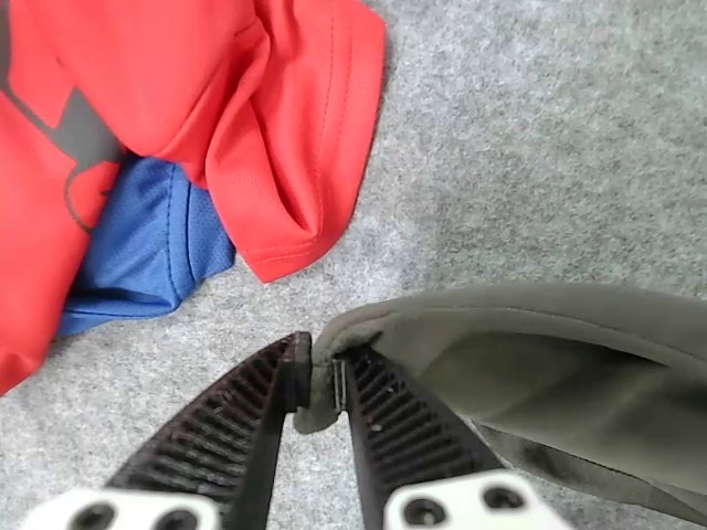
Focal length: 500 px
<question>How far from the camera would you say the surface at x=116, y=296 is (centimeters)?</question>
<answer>18.3 cm</answer>
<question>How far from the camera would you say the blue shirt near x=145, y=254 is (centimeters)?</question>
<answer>17.5 cm</answer>
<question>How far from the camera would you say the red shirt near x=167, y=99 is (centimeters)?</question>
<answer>14.1 cm</answer>
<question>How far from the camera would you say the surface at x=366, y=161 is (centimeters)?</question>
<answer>17.4 cm</answer>
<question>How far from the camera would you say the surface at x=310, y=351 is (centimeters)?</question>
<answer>12.5 cm</answer>
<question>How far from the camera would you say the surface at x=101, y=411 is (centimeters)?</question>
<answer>21.1 cm</answer>
